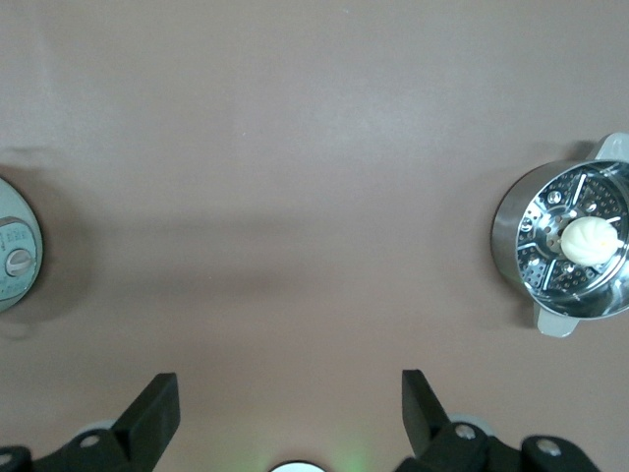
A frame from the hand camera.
So how much further back is the spot at pixel (262, 394) than the spot at pixel (533, 88), then (cm)? Number only. 10.0
At what distance from the camera does the spot at pixel (281, 306) appear (cm)? Number only. 64.4
distance camera the spot at pixel (60, 174)
I need it in cm. Number only. 60.1
Based on this photo, what's the distance between the spot at pixel (159, 400) and the spot at pixel (533, 88) (cm)? Number only. 65.4
Does the gap between the lens and the spot at pixel (168, 113) exceed 100 centimeters? True or false? False.
